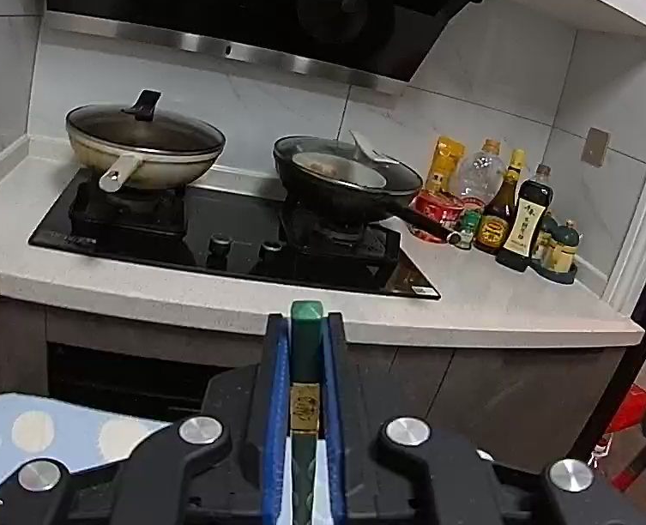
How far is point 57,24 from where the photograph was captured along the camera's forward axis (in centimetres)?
101.4

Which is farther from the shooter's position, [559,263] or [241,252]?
[559,263]

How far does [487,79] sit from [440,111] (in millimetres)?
172

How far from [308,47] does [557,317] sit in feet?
2.710

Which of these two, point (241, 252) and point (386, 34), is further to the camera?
point (386, 34)

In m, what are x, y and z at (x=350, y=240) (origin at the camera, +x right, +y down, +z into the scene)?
(0.058, -0.046, 1.120)

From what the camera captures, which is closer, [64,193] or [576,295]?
[64,193]

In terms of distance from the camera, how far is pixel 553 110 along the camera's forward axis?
4.773ft

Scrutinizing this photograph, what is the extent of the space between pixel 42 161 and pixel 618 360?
1491mm

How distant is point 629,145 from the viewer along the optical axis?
1.164 meters

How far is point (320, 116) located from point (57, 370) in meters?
0.874

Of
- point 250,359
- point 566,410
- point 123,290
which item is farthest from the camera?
point 566,410

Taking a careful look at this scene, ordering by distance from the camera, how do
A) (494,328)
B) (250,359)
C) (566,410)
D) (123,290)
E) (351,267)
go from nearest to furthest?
(123,290)
(250,359)
(494,328)
(351,267)
(566,410)

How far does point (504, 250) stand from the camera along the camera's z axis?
4.236ft

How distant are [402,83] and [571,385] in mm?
841

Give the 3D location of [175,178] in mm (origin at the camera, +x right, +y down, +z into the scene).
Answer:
(-271, -152, 933)

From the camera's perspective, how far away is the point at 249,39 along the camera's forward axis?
1.106 meters

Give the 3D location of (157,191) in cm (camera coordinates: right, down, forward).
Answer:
(-33.1, -13.7, 101.2)

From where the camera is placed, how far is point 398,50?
1.153m

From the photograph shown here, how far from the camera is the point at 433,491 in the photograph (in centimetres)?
6.7

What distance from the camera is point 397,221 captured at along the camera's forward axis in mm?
1404

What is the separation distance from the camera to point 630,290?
1.137m

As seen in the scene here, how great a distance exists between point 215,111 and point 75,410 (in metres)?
0.877
